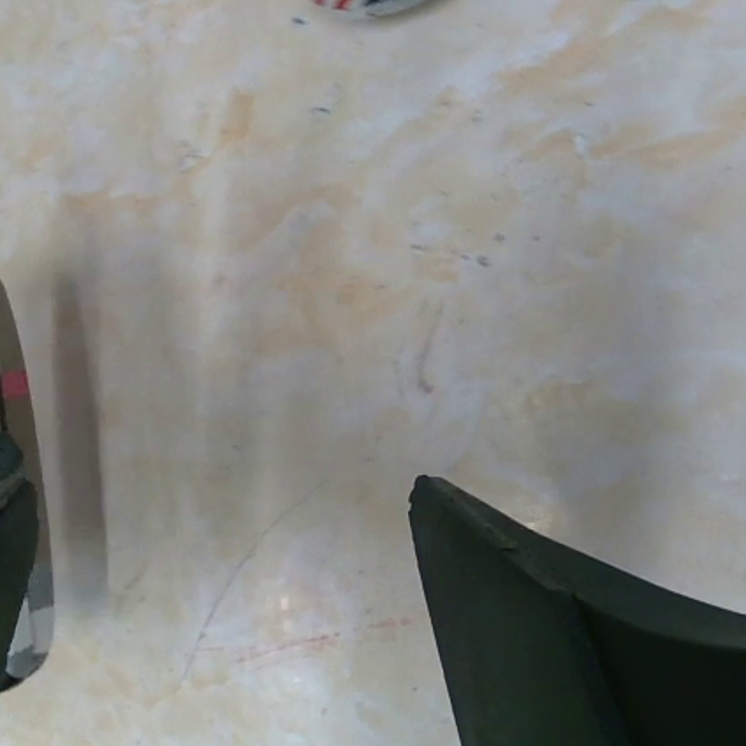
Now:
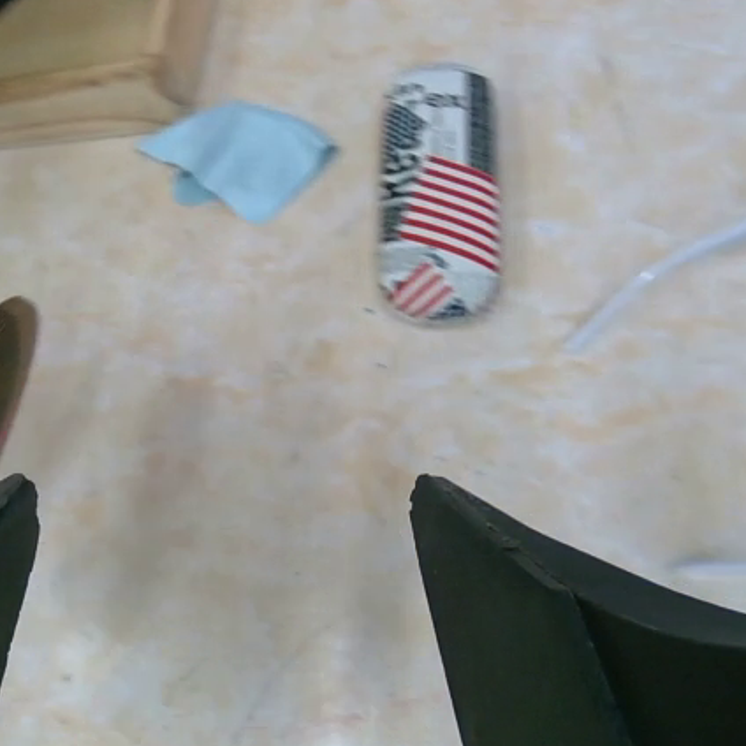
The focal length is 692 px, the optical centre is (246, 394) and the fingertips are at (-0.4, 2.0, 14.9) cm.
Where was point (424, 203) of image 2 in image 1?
out of view
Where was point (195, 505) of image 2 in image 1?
[115, 367]
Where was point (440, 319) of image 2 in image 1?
out of view
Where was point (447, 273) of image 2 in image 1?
out of view
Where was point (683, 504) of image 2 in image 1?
out of view
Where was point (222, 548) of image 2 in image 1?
[150, 419]
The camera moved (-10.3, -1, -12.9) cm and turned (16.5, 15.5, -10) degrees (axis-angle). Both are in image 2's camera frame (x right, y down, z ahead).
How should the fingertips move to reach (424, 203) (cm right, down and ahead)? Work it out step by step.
In image 1: out of view, so can't triangulate
Estimated depth ≈ 36.0 cm
Right of the camera = (x − centre x) × depth ÷ focal length = (424 − 246) × 36.0 ÷ 692 = 9.3 cm
Down from the camera = (y − centre y) × depth ÷ focal length = (203 − 394) × 36.0 ÷ 692 = -9.9 cm
From the fingertips = (right, down, depth) − fingertips = (9.3, -9.9, 36.0) − (-0.4, 2.0, 14.9) = (9.7, -11.9, 21.1) cm
Between the fingers? no
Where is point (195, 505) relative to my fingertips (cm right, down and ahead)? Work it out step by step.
In image 1: (115, 367)
Lens distortion: small
With the camera's turn undone = (115, 367) rotated by (-16.5, -15.5, 10) degrees = (-113, 534)
Parallax in x = -113 − 195 = -308 px
Pixels from centre = -113 − 246 = -359 px
Depth = (focal length × move right − pixels from centre × move ahead) ÷ parallax = (692 × (-10.3) − (-359) × (-12.9)) ÷ (-308) = (-7127.6 − 4631.1) ÷ (-308) = -11758.7 ÷ (-308) = 38.2 cm
Right of the camera = (x − centre x) × depth ÷ focal length = (195 − 246) × 38.2 ÷ 692 = -2.8 cm
Down from the camera = (y − centre y) × depth ÷ focal length = (505 − 394) × 38.2 ÷ 692 = 6.1 cm
From the fingertips = (right, down, depth) − fingertips = (-2.8, 6.1, 38.2) − (-0.4, 2.0, 14.9) = (-2.4, 4.1, 23.3) cm
Between the fingers? no
